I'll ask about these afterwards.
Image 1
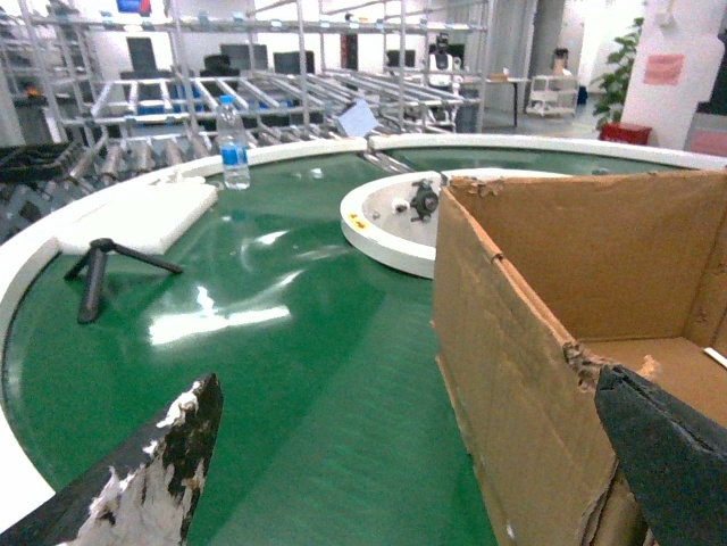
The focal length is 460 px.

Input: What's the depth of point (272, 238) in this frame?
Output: 860 mm.
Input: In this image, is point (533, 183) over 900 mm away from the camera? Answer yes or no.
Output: No
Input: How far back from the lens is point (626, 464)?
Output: Roughly 98 mm from the viewpoint.
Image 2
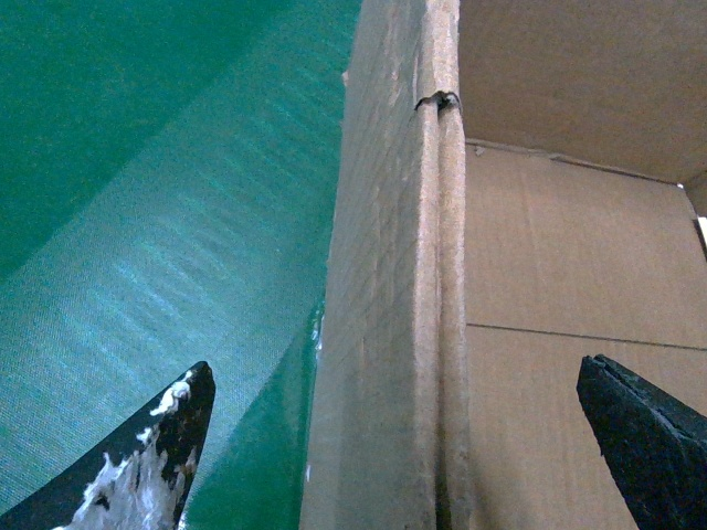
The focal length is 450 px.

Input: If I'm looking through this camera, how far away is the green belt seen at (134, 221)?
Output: Around 272 mm.
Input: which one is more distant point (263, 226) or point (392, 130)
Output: Point (263, 226), by depth.
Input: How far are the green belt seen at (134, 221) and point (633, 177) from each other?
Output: They're about 378 mm apart.
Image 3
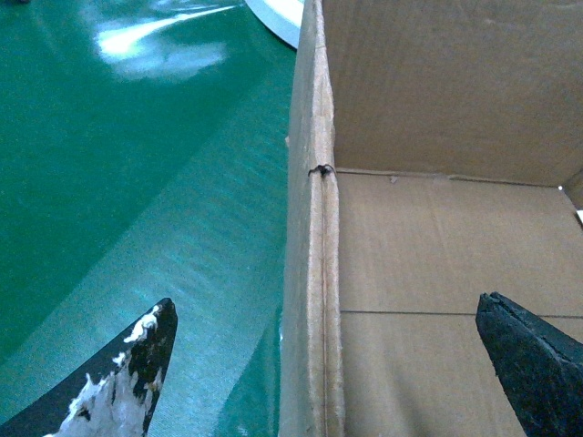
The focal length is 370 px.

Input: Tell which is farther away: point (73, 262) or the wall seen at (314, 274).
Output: The farther one is point (73, 262).
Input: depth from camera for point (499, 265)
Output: Its depth is about 338 mm.
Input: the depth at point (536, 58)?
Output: 268 mm or so.
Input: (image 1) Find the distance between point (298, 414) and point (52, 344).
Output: Around 341 mm, point to point.
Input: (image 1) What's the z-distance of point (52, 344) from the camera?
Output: Maybe 558 mm.
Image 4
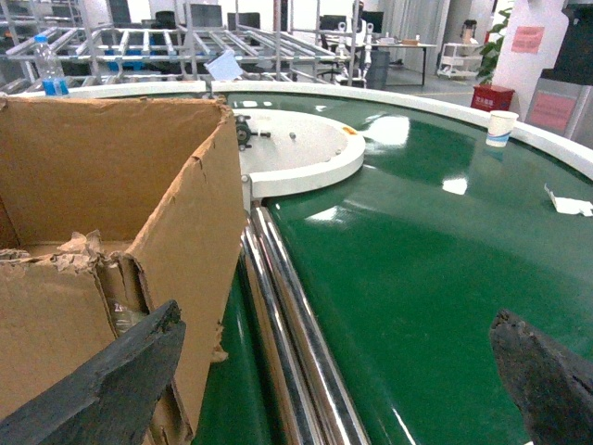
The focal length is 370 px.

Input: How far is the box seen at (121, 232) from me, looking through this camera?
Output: 507 mm from the camera.
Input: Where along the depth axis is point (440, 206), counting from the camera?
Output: Close to 702 mm.
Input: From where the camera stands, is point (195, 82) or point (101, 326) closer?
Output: Point (101, 326) sits closer.
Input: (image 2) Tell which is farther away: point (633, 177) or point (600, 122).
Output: Point (633, 177), it's more distant.
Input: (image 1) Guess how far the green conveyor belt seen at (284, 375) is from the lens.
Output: That's 507 mm.
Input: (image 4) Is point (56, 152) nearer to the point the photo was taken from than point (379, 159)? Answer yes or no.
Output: Yes
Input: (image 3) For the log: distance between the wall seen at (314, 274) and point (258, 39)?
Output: That's roughly 465 mm.
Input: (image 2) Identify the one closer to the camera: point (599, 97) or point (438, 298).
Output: The nearer one is point (438, 298).
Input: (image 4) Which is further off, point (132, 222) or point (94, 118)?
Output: Looks like point (132, 222).
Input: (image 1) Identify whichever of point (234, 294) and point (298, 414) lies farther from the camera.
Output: I think point (234, 294).
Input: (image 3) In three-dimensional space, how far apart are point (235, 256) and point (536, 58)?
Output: It's about 281 mm.
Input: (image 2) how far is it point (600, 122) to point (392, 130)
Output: Somewhere around 266 mm.
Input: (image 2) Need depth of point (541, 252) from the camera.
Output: Depth: 315 mm.
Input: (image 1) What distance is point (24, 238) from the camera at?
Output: Around 740 mm.
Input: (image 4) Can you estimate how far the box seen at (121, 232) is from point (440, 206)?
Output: About 547 mm apart.
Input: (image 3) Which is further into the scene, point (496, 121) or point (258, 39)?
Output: Probably point (258, 39).
